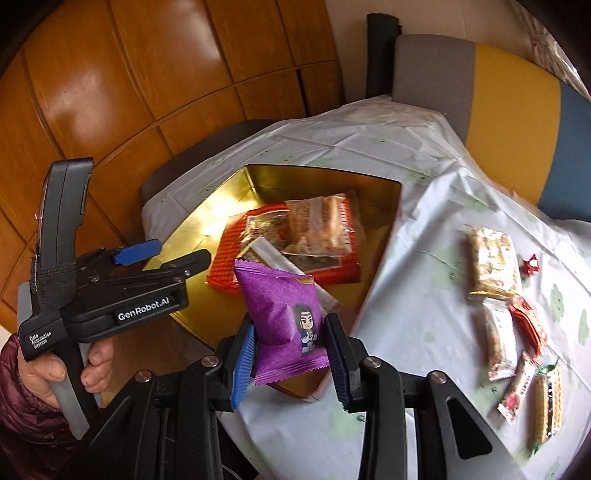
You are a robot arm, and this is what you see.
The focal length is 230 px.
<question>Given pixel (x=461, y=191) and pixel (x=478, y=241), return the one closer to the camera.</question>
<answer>Pixel (x=478, y=241).</answer>
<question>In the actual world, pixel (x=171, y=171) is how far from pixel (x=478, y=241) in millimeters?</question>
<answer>About 818 millimetres.</answer>
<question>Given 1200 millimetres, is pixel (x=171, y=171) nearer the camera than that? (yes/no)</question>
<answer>Yes.</answer>
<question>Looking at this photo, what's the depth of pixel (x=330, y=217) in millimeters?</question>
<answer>About 249 millimetres.</answer>
